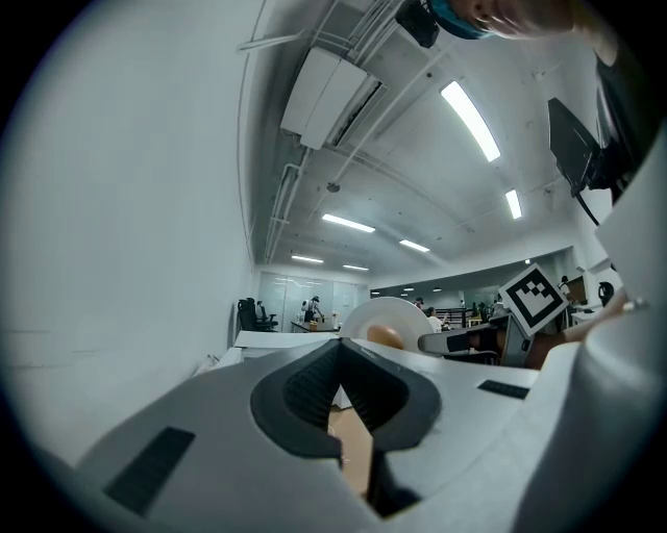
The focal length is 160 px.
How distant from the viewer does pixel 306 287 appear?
5.546m

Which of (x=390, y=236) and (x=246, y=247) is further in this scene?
(x=390, y=236)

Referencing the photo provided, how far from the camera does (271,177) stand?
8.979ft

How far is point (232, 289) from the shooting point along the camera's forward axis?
6.289 feet

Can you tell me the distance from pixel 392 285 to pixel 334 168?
449.4 centimetres

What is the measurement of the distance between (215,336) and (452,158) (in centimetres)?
385.7

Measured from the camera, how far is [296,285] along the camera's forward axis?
18.018 feet

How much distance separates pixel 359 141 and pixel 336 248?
431.8 centimetres

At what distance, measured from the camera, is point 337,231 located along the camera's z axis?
5051 mm

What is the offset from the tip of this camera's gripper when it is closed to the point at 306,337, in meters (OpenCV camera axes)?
(-0.133, 0.263, 0.525)

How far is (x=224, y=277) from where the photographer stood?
1385 mm

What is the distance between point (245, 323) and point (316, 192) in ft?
9.521

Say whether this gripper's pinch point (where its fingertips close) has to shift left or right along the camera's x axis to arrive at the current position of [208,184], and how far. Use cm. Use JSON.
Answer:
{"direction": "left", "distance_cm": 66.5}

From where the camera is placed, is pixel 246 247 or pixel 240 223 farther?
pixel 246 247

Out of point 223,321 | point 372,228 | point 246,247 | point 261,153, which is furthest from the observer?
point 372,228

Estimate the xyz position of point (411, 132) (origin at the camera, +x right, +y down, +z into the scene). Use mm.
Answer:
(1036, -1825, 1664)

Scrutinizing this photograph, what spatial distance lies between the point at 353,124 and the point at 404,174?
154.6cm

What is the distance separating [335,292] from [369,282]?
133.6 centimetres

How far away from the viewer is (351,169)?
8.547ft

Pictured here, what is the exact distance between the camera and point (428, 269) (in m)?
5.633

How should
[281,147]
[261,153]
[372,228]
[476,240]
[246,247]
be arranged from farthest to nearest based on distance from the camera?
[476,240] > [372,228] > [246,247] > [281,147] > [261,153]

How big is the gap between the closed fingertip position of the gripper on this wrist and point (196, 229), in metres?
0.902

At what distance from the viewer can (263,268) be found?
17.733ft

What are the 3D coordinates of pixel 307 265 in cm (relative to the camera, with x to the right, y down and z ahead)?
(-102.4, 5.0, 569.6)

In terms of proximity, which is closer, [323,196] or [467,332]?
[467,332]

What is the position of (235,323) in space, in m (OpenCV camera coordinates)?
(-1.702, 0.993, 2.300)

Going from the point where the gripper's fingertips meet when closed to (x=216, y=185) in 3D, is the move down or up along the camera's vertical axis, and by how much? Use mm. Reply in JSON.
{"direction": "up", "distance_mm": 514}
